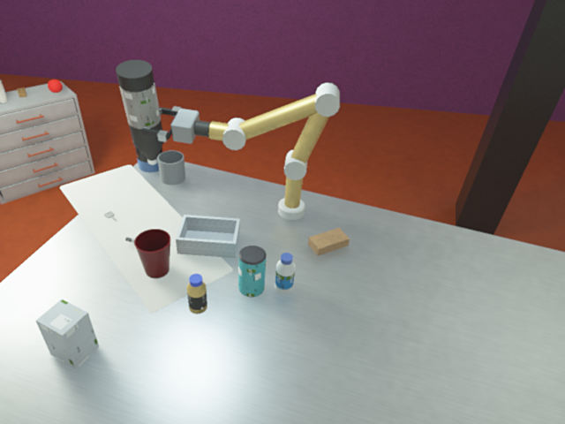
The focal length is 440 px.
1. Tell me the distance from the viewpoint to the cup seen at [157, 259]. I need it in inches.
42.0 inches
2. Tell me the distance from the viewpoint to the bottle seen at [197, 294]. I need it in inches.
39.3 inches
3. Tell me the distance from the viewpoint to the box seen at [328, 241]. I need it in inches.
48.5 inches
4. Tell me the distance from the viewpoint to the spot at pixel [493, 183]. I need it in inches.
101.0 inches
